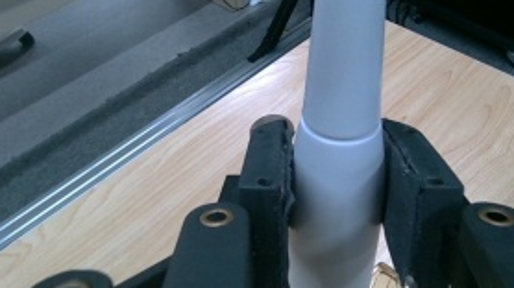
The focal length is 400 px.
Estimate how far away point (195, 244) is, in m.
0.07
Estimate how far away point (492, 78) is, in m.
0.47
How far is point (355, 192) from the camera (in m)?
0.09
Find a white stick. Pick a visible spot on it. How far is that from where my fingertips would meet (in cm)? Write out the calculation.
Where the fingertips would meet: pixel (326, 157), depth: about 11.4 cm
White stick: pixel (339, 154), depth: about 8.7 cm
Ahead = object depth - fingertip depth = 8.7 - 11.4 = -2.7 cm
Right of the fingertips: about 0.1 cm
Down from the fingertips: about -0.3 cm
Distance = sqrt(ahead^2 + right^2 + down^2) = sqrt((-2.7)^2 + 0.1^2 + (-0.3)^2) = 2.7 cm
